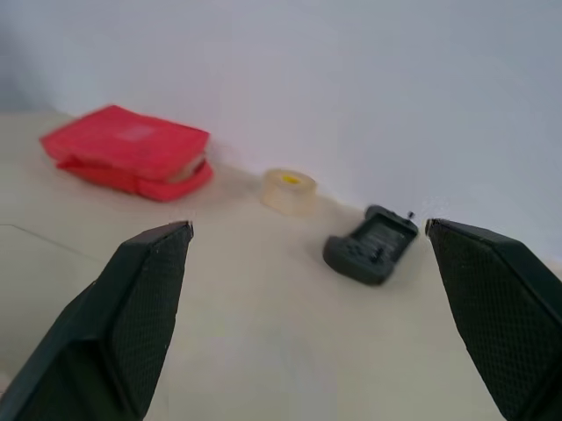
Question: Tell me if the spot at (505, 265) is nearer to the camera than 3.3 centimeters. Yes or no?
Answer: No

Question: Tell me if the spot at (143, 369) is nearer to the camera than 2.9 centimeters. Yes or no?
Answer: No

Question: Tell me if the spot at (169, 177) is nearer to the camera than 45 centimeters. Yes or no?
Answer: No

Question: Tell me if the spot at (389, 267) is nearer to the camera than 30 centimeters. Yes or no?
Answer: No

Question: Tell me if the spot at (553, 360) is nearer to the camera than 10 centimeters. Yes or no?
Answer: Yes

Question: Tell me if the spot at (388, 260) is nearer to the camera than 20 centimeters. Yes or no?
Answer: No

